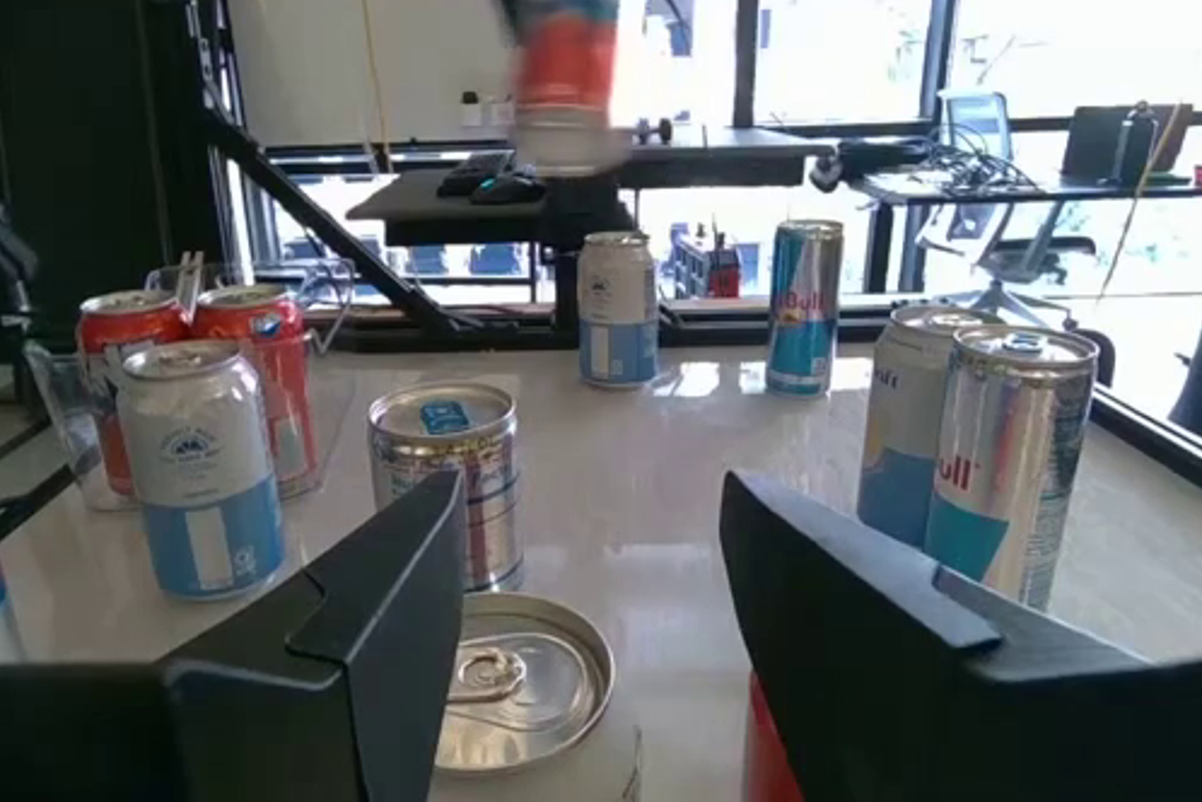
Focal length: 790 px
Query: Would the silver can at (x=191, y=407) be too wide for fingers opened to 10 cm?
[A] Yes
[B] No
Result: B
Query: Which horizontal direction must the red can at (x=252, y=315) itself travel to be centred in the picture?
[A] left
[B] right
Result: B
